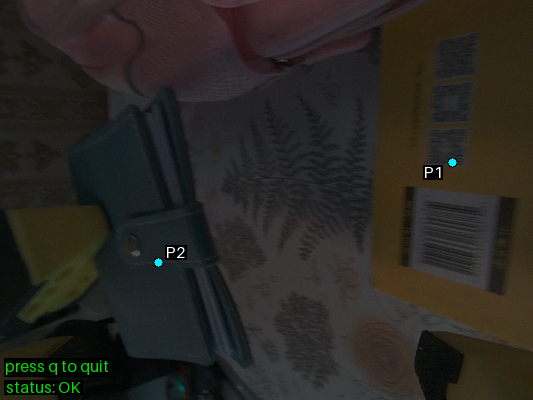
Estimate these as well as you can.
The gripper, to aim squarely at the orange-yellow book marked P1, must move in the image up.
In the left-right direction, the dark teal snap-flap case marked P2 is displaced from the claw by 35 mm left.
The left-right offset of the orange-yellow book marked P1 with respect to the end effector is 73 mm right.
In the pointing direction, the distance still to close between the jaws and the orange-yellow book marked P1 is 52 mm.
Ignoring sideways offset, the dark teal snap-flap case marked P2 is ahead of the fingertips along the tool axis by 48 mm.
